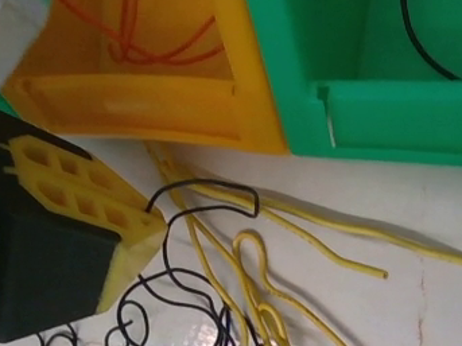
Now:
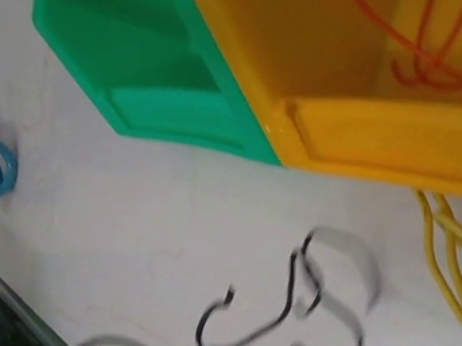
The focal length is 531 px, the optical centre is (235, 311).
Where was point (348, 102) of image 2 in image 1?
[64, 79]
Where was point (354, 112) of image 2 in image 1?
[70, 85]
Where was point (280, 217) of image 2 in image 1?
hidden
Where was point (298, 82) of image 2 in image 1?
[26, 66]
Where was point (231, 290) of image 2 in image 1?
hidden
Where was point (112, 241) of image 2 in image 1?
out of view
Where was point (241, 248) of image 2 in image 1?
hidden
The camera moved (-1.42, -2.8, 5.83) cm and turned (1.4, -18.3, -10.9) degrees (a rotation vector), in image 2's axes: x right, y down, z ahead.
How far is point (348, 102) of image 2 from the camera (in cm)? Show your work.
In image 1: (64, 79)
Lens distortion: small
Without the rotation = (64, 79) rotated by (-1.4, 18.3, 10.9) degrees = (282, 91)
Disparity in x = 282 - 348 = -66 px
Pixels from centre = 282 - 235 = 47 px
Depth = (focal length × move right - pixels from centre × move ahead) / disparity = (531 × (-1.42) - 47 × 5.83) / (-66) = (-754.02 - 274.01) / (-66) = -1028.03 / (-66) = 15.6 cm
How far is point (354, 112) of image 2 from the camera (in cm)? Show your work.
In image 1: (70, 85)
Lens distortion: small
Without the rotation = (70, 85) rotated by (-1.4, 18.3, 10.9) degrees = (286, 97)
Disparity in x = 286 - 354 = -68 px
Pixels from centre = 286 - 235 = 51 px
Depth = (focal length × move right - pixels from centre × move ahead) / disparity = (531 × (-1.42) - 51 × 5.83) / (-68) = (-754.02 - 297.33) / (-68) = -1051.35 / (-68) = 15.5 cm
